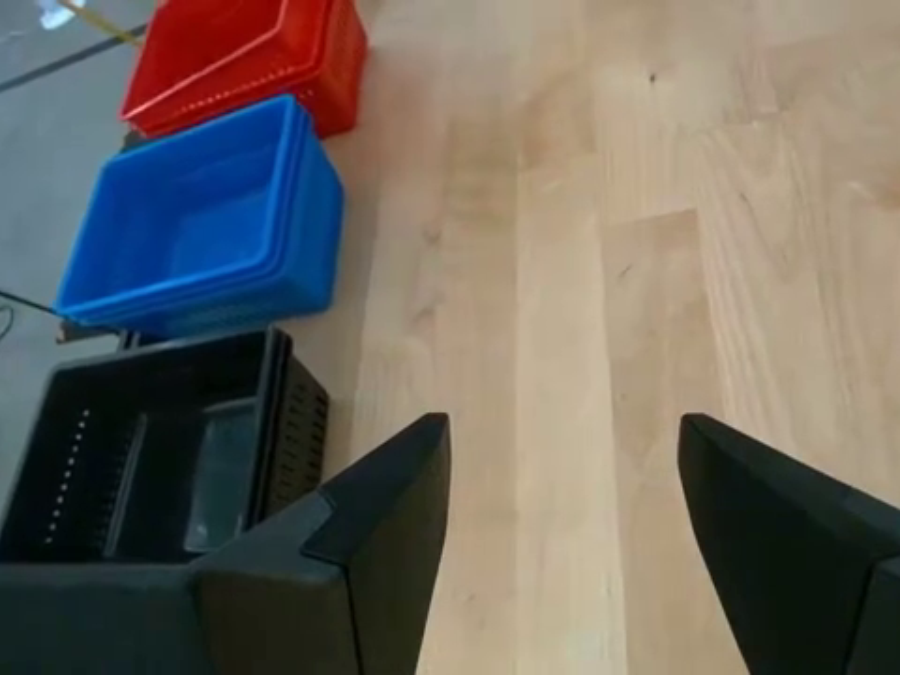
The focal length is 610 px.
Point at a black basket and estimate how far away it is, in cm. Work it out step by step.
Pixel: (179, 415)
Edge pixels: (29, 446), (323, 446)
Apparent span = 323 - 29 = 294 px
Actual span: about 15.6 cm
Depth = focal length * actual span / apparent span = 610 * 15.6 / 294 = 32.4 cm
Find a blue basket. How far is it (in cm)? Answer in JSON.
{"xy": [209, 240], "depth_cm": 41.7}
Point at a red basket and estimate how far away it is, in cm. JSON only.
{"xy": [284, 34], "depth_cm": 36.4}
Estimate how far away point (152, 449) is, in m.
0.358
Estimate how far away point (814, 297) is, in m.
0.262
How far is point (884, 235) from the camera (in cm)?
26.0
